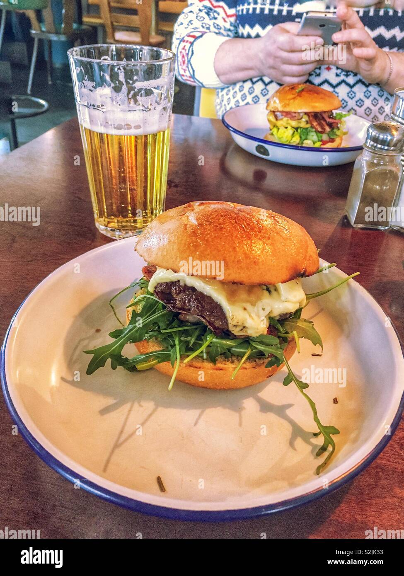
In three-dimensional space, how far apart are the bottom bun seen at (219, 369) and the burger on plate seen at (219, 301) (cm)? approximately 4.1 cm
What's your best estimate of how long the melted cheese slice is (cm)? approximately 9.4 cm
The bottom bun seen at (219, 369) — depth (cm)? approximately 34.4 cm
